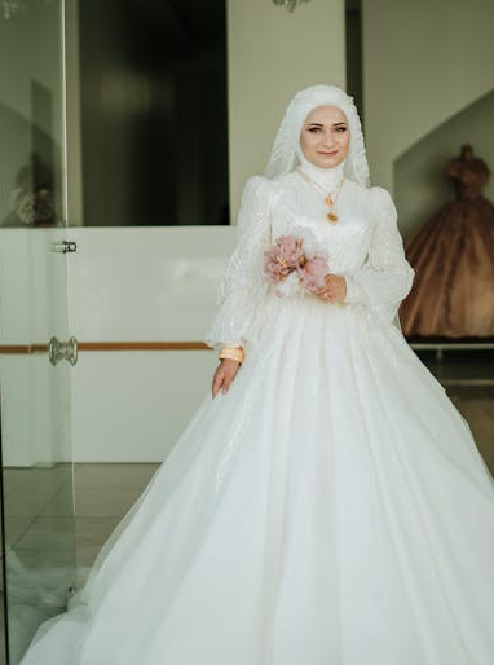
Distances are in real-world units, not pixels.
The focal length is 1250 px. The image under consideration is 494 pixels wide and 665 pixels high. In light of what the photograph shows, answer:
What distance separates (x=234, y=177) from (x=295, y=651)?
4180 millimetres

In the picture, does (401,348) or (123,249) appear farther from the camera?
(123,249)

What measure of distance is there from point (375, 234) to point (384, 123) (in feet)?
23.4

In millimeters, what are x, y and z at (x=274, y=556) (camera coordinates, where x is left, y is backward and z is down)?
(-70, -3139, 564)

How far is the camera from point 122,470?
6.66 meters

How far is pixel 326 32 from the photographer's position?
22.4 feet

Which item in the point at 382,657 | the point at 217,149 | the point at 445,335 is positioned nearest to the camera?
the point at 382,657

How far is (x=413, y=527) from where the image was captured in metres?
3.19

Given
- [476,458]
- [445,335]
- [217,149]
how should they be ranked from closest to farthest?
[476,458] → [445,335] → [217,149]

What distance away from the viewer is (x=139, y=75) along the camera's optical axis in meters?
12.8

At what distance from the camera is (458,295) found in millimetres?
11289

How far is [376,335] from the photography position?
3.57 m

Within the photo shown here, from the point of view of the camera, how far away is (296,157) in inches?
160

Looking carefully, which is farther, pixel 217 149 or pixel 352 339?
pixel 217 149

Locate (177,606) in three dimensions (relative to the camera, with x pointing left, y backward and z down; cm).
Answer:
(17, -309, 68)

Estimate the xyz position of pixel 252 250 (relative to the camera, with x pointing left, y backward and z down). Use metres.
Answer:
(-0.02, -3.59, -0.24)

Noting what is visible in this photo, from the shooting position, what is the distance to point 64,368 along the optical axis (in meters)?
4.08

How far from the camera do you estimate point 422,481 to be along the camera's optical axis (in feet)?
10.8

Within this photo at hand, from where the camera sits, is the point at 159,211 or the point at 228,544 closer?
the point at 228,544

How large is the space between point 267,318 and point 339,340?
22cm

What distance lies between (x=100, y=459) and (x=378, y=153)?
15.2ft

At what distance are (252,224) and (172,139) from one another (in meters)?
12.2

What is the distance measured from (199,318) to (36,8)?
3139 mm
